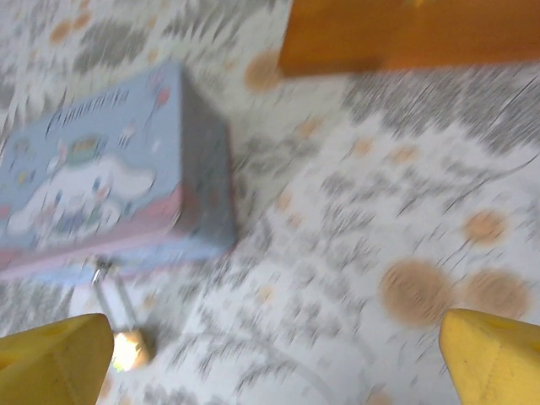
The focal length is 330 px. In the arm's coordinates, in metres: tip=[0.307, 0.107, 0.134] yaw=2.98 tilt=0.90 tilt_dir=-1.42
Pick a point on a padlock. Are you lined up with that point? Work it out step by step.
Padlock: pixel (126, 348)
Where the gripper would land if it went straight down: (348, 335)
Gap right in the image ≈ -0.154 m
Gap up in the image ≈ -0.006 m
Image right, in the arm's axes = (cos(yaw), sin(yaw)) = (cos(2.98), sin(2.98)) = (-0.987, 0.161)
Image up, in the arm's axes = (-sin(yaw), cos(yaw)) = (-0.161, -0.987)
Move = gap right · image right + gap up · image up = -0.154 · (-0.987, 0.161) + (-0.006) · (-0.161, -0.987) = (0.153, -0.019) m
Target = tip + move = (0.307, 0.107) + (0.153, -0.019) = (0.460, 0.088) m
Distance to move = √(0.153² + (-0.019)²) = 0.154 m
Lined up (within 0.02 m)? 0.154 ≥ 0.02, so no
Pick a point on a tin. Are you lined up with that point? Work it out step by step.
Tin: pixel (101, 177)
Where the gripper would land if it went straight down: (348, 335)
Gap right in the image ≈ -0.138 m
Gap up in the image ≈ 0.097 m
Image right, in the arm's axes = (cos(yaw), sin(yaw)) = (cos(2.98), sin(2.98)) = (-0.987, 0.161)
Image up, in the arm's axes = (-sin(yaw), cos(yaw)) = (-0.161, -0.987)
Move = gap right · image right + gap up · image up = -0.138 · (-0.987, 0.161) + 0.097 · (-0.161, -0.987) = (0.121, -0.118) m
Target = tip + move = (0.307, 0.107) + (0.121, -0.118) = (0.428, -0.011) m
Distance to move = √(0.121² + (-0.118)²) = 0.169 m
Lined up (within 0.02 m)? 0.169 ≥ 0.02, so no
